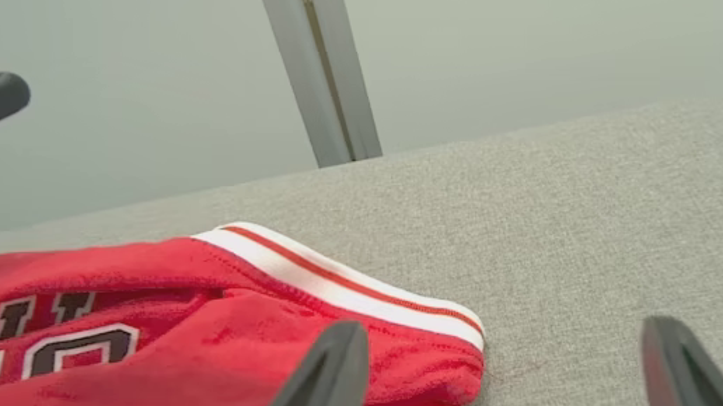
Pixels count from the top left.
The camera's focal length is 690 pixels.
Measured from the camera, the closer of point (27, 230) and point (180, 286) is point (180, 286).
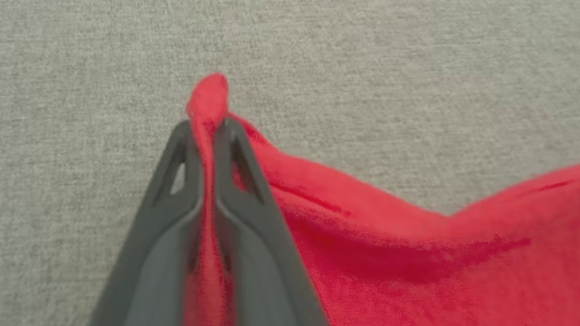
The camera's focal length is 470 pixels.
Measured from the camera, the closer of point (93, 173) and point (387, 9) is point (93, 173).
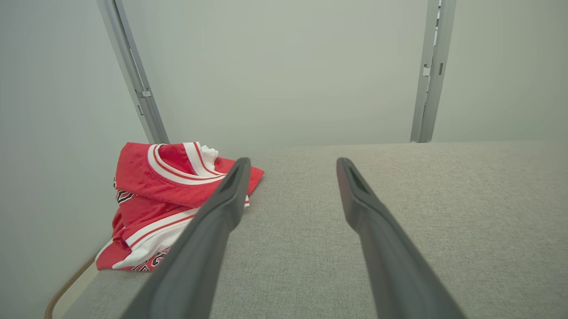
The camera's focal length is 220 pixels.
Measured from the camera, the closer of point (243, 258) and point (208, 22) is point (243, 258).
